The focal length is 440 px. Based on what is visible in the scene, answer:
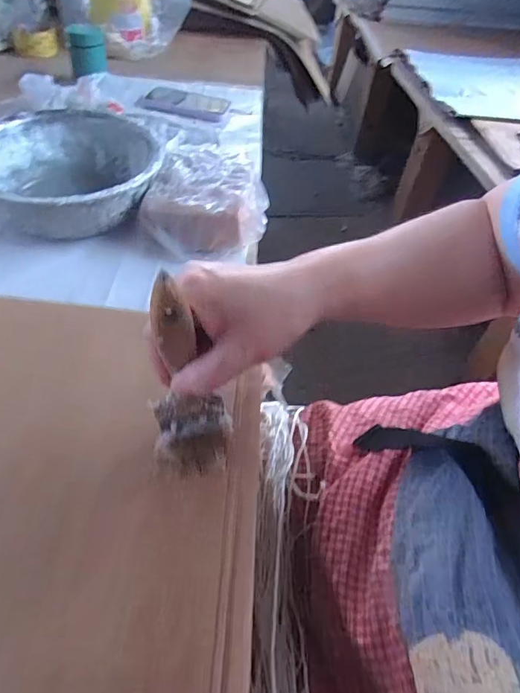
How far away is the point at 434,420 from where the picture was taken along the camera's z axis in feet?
1.328

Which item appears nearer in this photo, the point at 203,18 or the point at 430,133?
the point at 203,18

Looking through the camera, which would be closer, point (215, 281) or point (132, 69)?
point (215, 281)

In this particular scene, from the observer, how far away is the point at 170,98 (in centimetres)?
74.9

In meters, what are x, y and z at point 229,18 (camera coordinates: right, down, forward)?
(-0.081, -0.850, 1.041)

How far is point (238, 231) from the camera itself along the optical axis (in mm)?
467

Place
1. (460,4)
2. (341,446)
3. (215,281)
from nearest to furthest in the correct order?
(215,281) → (341,446) → (460,4)

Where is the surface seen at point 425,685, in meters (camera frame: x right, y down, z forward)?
(0.092, 0.189, 0.274)

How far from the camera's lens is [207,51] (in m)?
1.007

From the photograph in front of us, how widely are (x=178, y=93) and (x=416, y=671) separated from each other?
857 millimetres

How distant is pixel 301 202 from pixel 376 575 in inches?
63.23

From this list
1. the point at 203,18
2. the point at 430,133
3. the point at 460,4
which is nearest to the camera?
the point at 203,18

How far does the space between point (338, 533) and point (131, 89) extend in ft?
2.506

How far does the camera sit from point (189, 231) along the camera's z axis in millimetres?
466

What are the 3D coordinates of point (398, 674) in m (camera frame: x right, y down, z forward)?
(0.084, 0.201, 0.300)

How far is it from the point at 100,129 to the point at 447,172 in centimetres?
109.3

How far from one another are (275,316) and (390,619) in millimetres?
219

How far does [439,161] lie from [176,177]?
105.1 cm

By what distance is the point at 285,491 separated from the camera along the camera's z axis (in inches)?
16.61

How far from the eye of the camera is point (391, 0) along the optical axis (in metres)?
1.662

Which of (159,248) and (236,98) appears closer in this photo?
(159,248)

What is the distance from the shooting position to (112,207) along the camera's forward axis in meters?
0.449

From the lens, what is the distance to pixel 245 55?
103.7 cm
